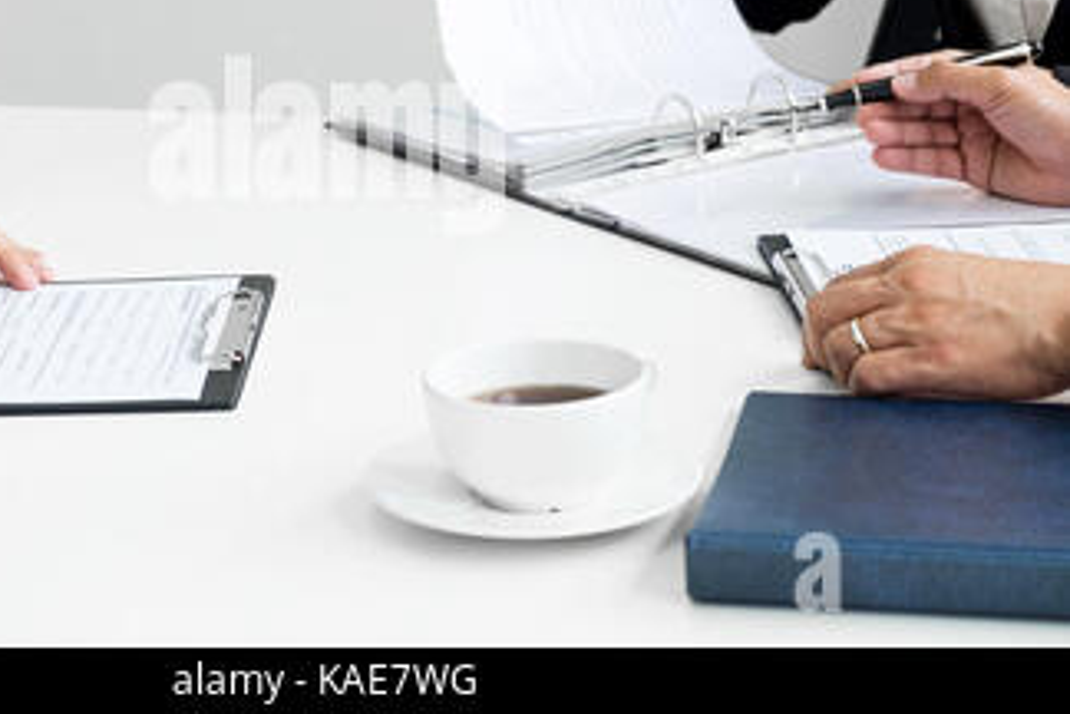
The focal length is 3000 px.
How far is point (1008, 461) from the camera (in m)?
1.409
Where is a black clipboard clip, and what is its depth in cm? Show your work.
Position in the image: (232, 328)
Opposite edges: (213, 371), (255, 289)
Size in the image = sqrt((255 - 213)^2 + (371 - 289)^2) = 92 px
Actual size ≈ 5.2 cm
Depth = focal length * actual size / size in the image = 3000 * 5.2 / 92 = 169.6 cm
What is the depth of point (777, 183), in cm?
195.3
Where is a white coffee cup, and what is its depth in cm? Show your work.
Position in the image: (539, 431)
Opposite edges: (430, 424), (645, 418)
Size in the image = sqrt((645 - 430)^2 + (424 - 418)^2) = 215 px
Actual size ≈ 9.8 cm
Depth = focal length * actual size / size in the image = 3000 * 9.8 / 215 = 136.7 cm
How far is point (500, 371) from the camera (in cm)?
143.0
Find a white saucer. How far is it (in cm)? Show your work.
Position in the image: (477, 520)
Opposite edges: (371, 494), (685, 500)
Size in the image = sqrt((685 - 371)^2 + (500 - 494)^2) = 314 px
Actual size ≈ 14.7 cm
Depth = focal length * actual size / size in the image = 3000 * 14.7 / 314 = 140.4 cm
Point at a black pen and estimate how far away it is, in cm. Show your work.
Position in the image: (890, 84)
Opposite edges: (820, 104), (1038, 47)
Size in the image = sqrt((1038 - 820)^2 + (104 - 47)^2) = 225 px
Actual size ≈ 14.8 cm
Depth = focal length * actual size / size in the image = 3000 * 14.8 / 225 = 197.3 cm
